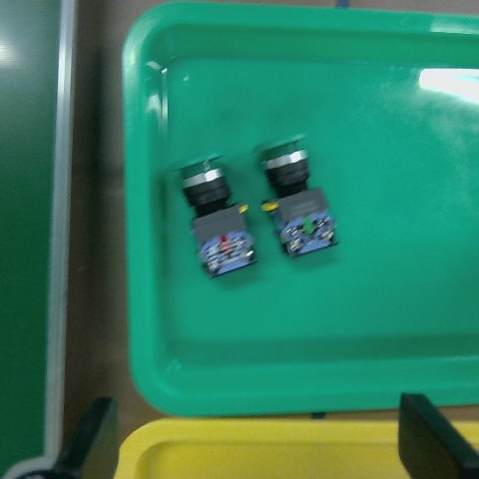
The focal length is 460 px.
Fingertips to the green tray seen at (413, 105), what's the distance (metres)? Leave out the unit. 0.264
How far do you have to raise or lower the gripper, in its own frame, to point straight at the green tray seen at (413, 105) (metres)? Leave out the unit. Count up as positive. 0.139
